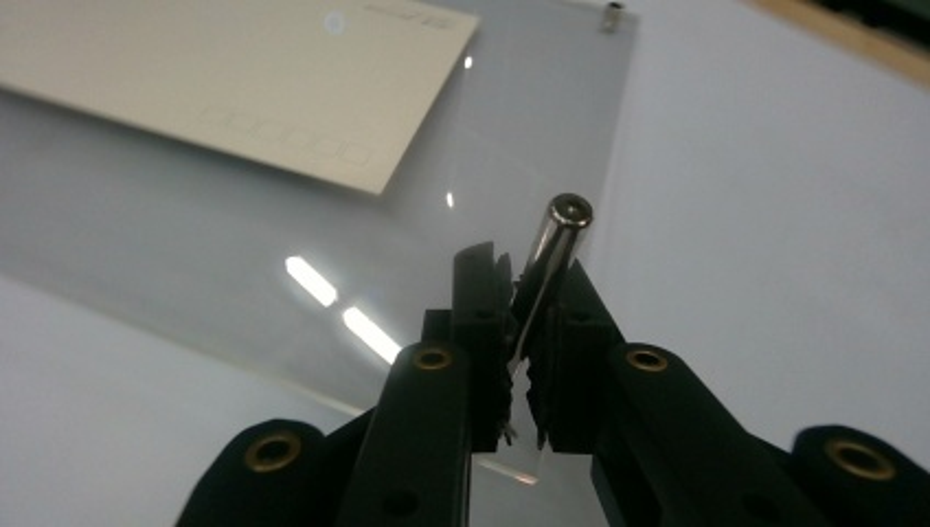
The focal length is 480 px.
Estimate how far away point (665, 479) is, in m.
0.054
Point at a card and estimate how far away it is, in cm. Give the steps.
Location: (240, 75)
Opposite edges: (36, 97), (435, 97)
Size in pixels = 435 - 36 = 399 px
Physical size ≈ 15.2 cm
Depth = focal length * physical size / size in pixels = 480 * 15.2 / 399 = 18.3 cm
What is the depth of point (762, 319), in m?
0.169
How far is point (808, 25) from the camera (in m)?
0.326
